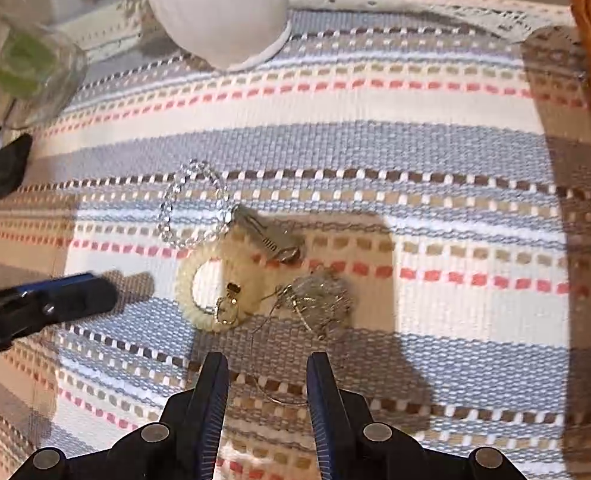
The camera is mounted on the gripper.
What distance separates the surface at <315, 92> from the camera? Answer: 0.240 meters.
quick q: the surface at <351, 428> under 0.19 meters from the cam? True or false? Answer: True.
